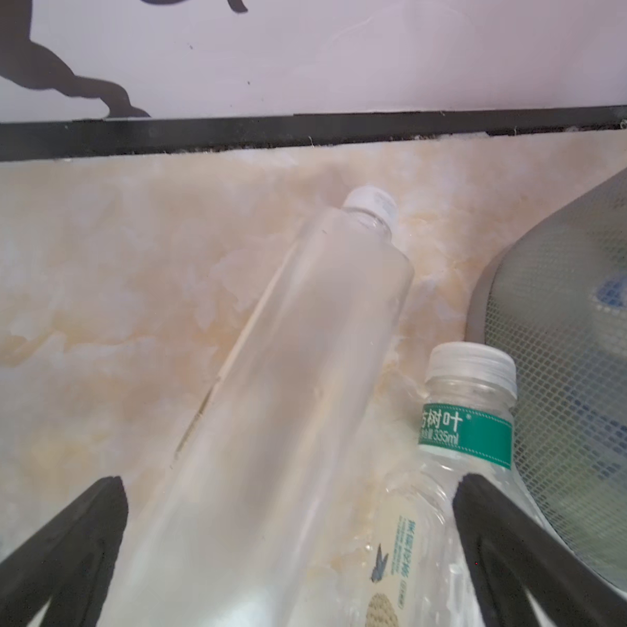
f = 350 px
To put a marker next to the bottle @ (214, 565) on the side nearest the white cap @ (465, 360), should it go on the right or left of the bottle @ (214, 565) in the photo?
A. right B. left
Answer: A.
To find the bottle @ (214, 565) in a copy of this photo flipped top-to-bottom, should you look on the right or left?
A. left B. right
Answer: A.
